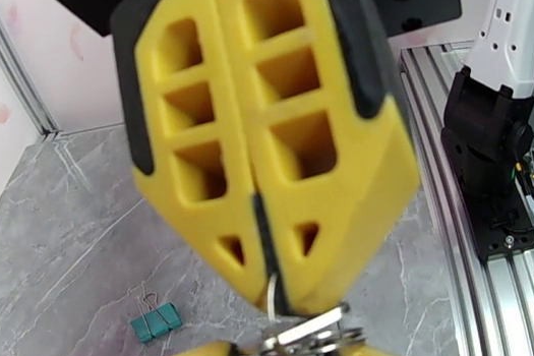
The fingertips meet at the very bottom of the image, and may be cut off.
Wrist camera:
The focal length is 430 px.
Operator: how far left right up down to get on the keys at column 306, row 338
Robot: Right: 0.1 centimetres; up: 2.2 centimetres.
